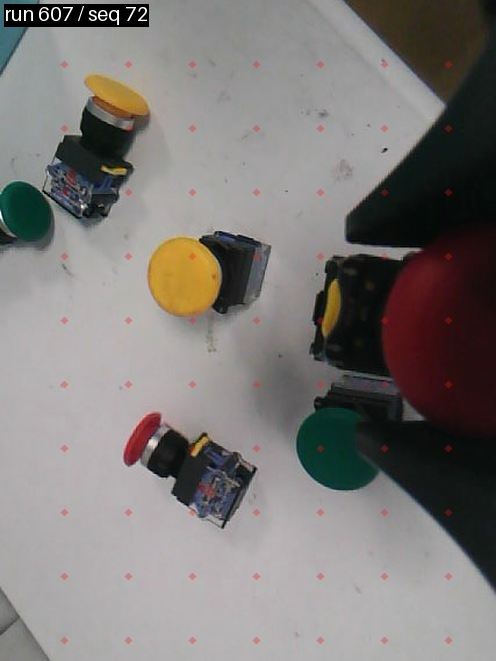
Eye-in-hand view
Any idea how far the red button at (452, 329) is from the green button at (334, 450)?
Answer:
Looks like 16.9 cm.
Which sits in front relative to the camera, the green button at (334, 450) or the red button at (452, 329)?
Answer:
the red button
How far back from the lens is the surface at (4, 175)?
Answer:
Maybe 36.9 cm.
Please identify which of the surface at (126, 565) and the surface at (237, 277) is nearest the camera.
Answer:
The surface at (237, 277), by the look of it.
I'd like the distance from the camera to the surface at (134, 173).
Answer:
Close to 33.4 cm.
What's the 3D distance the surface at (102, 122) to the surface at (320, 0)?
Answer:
They're about 12.5 cm apart.
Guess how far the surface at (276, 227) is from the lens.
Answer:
31.2 cm or so.
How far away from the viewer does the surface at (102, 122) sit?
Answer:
29.5 cm.
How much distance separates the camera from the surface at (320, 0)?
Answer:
Maybe 28.1 cm.
